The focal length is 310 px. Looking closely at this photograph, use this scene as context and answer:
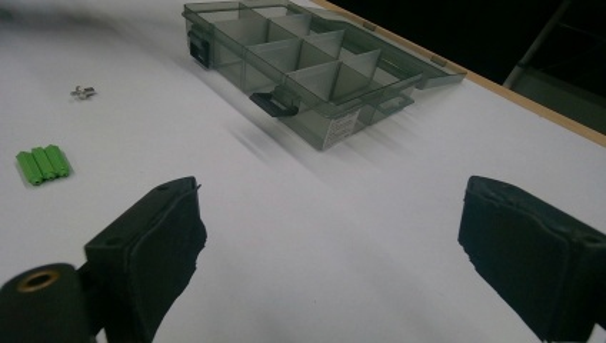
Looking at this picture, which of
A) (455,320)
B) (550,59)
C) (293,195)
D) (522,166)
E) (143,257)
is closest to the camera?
(143,257)

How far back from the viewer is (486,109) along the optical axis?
13.72 inches

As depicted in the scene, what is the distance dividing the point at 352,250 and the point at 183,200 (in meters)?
0.120

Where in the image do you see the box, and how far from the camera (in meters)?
[328,129], 0.218 meters

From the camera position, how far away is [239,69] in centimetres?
26.6

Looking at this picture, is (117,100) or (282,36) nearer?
(117,100)

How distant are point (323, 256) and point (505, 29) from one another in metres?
1.701

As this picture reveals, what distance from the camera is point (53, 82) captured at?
23.8 centimetres

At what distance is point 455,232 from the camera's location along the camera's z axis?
0.665 ft

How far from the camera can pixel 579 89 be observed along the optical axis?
136.2 centimetres

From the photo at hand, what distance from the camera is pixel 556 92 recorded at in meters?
1.377

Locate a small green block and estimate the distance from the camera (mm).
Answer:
(42, 163), 174 mm

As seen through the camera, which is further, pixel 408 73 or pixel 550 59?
pixel 550 59

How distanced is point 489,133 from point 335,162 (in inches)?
7.16

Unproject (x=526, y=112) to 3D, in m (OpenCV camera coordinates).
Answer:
(0.263, -0.070, 0.362)

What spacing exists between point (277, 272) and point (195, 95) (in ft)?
0.569

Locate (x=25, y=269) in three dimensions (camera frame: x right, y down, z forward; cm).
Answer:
(-12.2, 4.3, 13.6)

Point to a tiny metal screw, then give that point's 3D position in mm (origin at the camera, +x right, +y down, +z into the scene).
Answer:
[83,92], at (-164, -59, 231)

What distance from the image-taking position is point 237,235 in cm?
17.1

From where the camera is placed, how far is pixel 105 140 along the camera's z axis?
204mm
